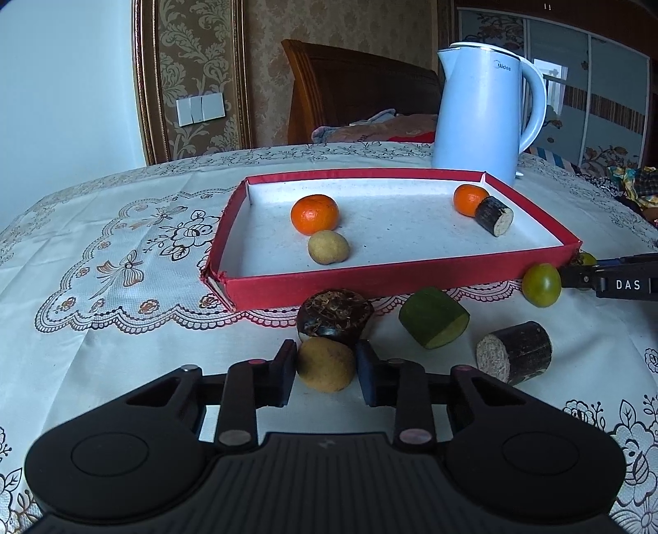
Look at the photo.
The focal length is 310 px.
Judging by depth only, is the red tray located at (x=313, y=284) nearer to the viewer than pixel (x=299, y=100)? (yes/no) Yes.
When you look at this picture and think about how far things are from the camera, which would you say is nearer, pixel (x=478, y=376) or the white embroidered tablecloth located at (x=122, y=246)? Pixel (x=478, y=376).
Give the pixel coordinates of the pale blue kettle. (x=487, y=109)
